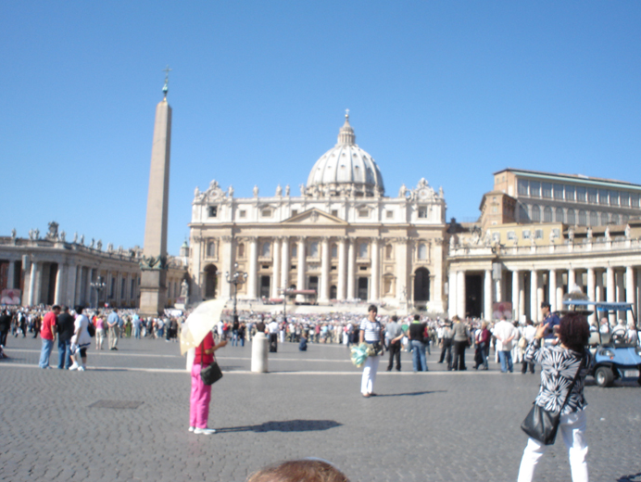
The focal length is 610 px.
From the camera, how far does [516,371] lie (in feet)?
49.2

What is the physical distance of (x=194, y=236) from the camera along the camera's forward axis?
77965 mm

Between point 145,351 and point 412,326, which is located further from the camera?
point 145,351

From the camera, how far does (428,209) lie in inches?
2969

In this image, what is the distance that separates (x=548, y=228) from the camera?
165 ft

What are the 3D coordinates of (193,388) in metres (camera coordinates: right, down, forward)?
(-1.44, 1.67, 6.96)

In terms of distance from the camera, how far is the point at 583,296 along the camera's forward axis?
15.7 metres

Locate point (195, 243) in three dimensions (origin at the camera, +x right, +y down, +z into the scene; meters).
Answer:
(-15.81, 0.30, 77.90)

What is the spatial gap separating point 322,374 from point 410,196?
64395 mm

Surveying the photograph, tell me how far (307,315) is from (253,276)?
84.6 feet

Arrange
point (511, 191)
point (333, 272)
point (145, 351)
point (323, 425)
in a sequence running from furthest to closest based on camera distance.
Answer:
1. point (333, 272)
2. point (511, 191)
3. point (145, 351)
4. point (323, 425)

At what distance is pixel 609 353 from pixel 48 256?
2104 inches

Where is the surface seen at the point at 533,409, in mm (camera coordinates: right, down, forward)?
(1595, 1262, 4611)

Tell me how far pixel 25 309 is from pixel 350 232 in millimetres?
43545

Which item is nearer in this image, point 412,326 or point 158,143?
point 412,326

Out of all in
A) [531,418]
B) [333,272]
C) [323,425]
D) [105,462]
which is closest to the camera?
[531,418]

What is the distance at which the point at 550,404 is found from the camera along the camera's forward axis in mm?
4506

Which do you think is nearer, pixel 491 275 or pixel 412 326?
pixel 412 326

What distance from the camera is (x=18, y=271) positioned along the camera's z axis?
57.6 metres

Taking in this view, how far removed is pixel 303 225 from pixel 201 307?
67.9 m

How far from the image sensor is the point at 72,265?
56851 millimetres

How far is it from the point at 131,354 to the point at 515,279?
1401 inches

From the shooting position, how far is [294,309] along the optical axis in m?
61.8
